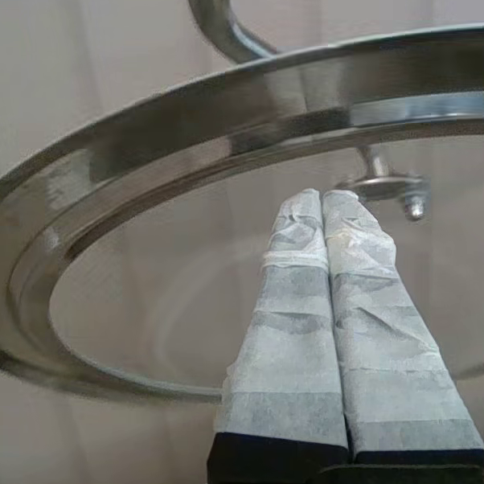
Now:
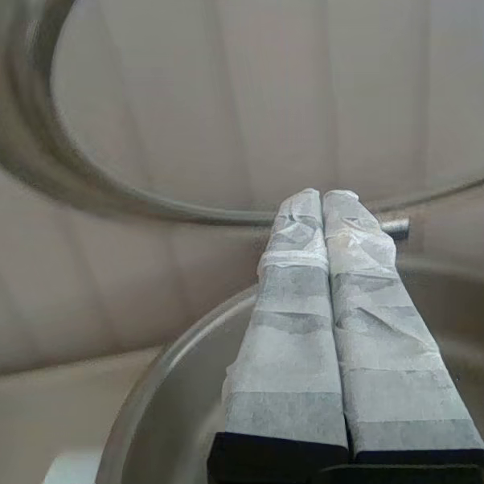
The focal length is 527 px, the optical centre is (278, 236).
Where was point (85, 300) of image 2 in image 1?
[65, 456]
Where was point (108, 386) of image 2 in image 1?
out of view
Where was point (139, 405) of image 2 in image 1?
out of view
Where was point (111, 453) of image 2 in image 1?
out of view
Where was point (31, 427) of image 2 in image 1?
out of view
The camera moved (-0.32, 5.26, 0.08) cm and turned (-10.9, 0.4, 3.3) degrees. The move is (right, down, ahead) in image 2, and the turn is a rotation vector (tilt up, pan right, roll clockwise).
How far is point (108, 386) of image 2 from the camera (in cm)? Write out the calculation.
Match in image 1: out of view, so can't triangulate
Estimated depth: about 46.3 cm
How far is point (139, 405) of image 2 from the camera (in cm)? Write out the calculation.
Match in image 1: out of view, so can't triangulate
Estimated depth: about 32.9 cm
